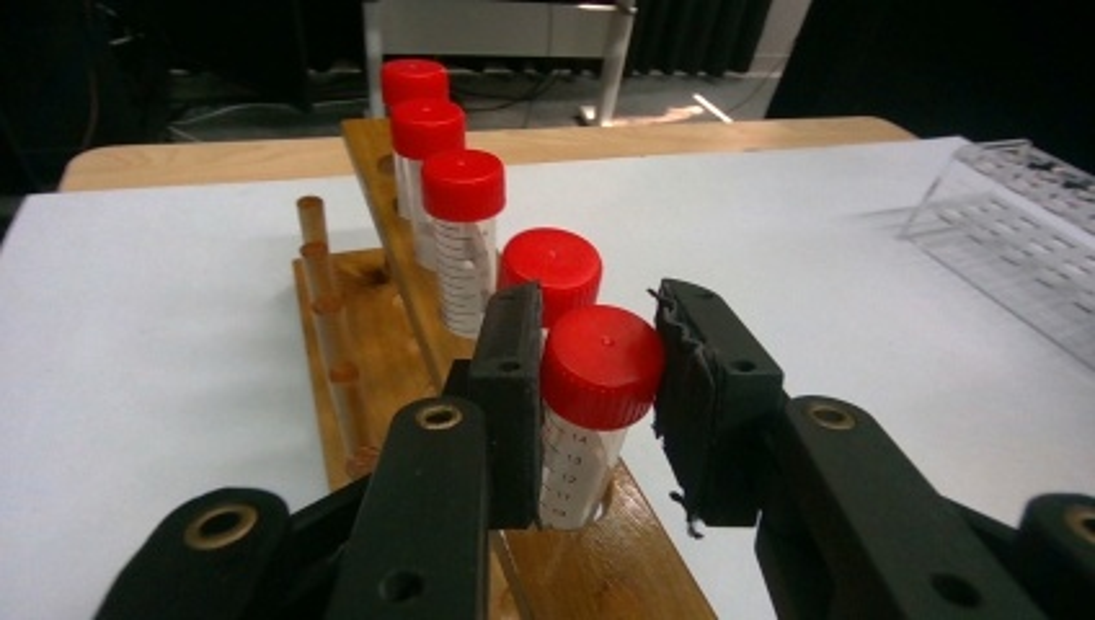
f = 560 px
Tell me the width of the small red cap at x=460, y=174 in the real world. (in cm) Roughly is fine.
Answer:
It measures about 2 centimeters.
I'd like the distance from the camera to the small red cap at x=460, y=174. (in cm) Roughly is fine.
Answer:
That's 13 centimeters.
